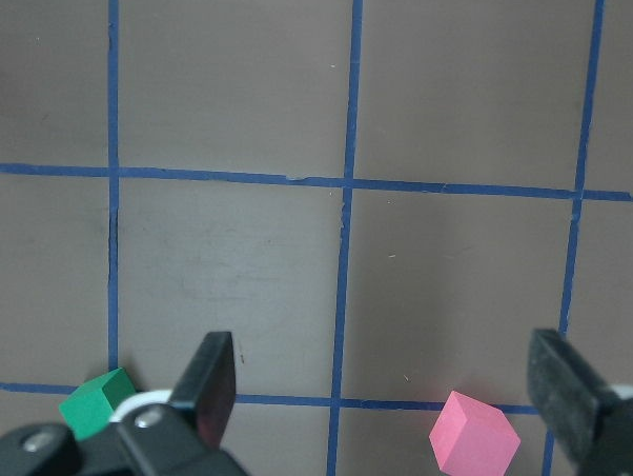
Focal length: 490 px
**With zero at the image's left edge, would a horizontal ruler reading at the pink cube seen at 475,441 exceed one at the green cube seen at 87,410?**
yes

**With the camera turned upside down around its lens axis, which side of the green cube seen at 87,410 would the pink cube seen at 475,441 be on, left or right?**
left

